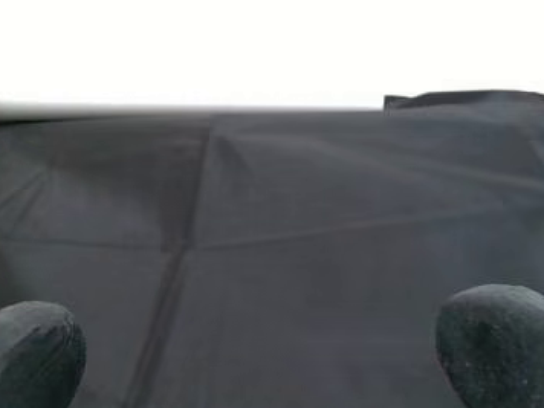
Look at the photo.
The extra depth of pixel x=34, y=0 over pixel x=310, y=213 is 24.9 cm.
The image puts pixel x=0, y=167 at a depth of 40.5 cm.
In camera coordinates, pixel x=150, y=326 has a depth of 22.0 cm.
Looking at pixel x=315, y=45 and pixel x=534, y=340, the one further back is pixel x=315, y=45.
